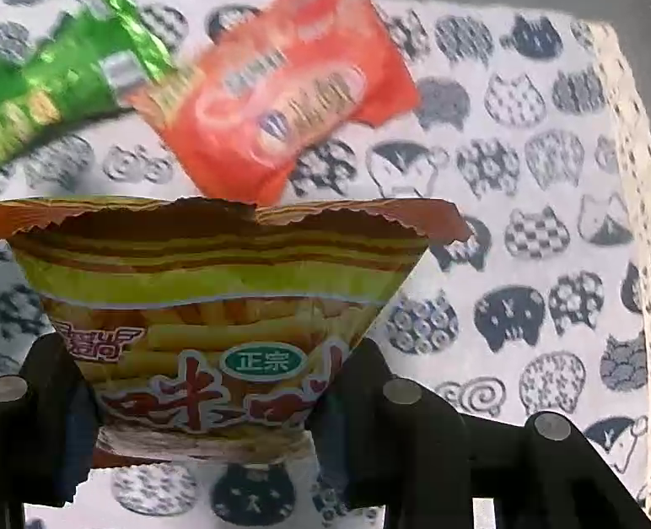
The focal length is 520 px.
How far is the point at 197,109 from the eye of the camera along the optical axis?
0.249m

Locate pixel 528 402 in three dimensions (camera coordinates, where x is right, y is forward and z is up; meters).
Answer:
(0.114, 0.268, -0.079)

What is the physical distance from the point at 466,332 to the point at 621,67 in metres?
0.217

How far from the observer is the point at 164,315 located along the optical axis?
8.1cm

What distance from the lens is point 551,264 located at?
28.4 cm

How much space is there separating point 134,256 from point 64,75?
8.37 inches

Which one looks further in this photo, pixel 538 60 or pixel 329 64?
pixel 538 60

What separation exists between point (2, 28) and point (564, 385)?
1.360 ft

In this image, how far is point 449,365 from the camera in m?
0.273

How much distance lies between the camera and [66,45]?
0.234 meters

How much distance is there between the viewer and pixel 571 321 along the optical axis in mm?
278

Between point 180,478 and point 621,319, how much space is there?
0.258 metres

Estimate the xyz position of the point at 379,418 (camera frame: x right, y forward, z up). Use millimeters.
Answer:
(10, 86, -26)

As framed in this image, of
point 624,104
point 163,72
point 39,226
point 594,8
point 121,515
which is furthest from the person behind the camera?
point 594,8

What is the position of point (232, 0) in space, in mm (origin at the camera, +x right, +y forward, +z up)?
(-54, 291, 164)

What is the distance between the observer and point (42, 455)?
0.067 meters

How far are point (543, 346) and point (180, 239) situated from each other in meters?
0.251

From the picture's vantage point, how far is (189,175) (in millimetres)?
270

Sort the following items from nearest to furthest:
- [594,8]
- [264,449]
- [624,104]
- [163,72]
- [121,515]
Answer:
[264,449] < [121,515] < [163,72] < [624,104] < [594,8]

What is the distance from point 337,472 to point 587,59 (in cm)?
33.0

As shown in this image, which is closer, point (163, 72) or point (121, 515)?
point (121, 515)

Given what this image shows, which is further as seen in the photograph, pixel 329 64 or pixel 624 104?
pixel 624 104

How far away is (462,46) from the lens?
12.10 inches
